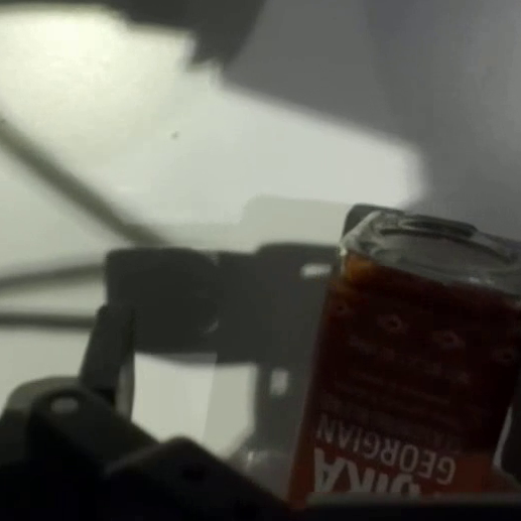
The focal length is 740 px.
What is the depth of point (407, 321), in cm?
15.8
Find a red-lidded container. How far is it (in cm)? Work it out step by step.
Location: (435, 284)
Edges: (316, 351), (514, 391)
Size in pixels = √((514 − 316)² + (391 − 351)²) = 202 px
True size ≈ 4.2 cm
Depth = focal length × true size / size in pixels = 740 × 4.2 / 202 = 15.4 cm
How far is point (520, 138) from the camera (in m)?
0.188
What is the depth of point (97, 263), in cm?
20.2
